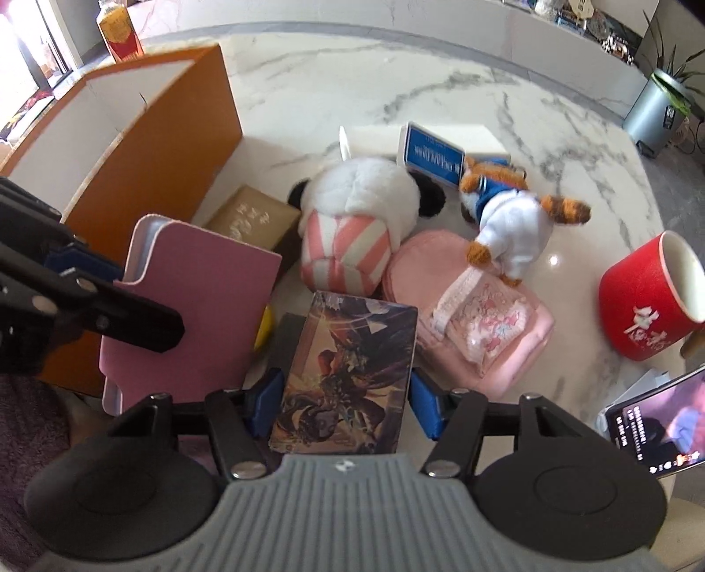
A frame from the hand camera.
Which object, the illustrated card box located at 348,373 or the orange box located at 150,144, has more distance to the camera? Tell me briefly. The orange box is more distant.
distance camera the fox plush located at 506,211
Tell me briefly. Maybe 17.5 centimeters.
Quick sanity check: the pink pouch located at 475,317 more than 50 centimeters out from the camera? no
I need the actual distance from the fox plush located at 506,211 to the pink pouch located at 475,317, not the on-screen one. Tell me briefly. That's roughly 6.7 centimeters.
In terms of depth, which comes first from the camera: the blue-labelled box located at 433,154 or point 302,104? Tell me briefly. That would be the blue-labelled box located at 433,154.
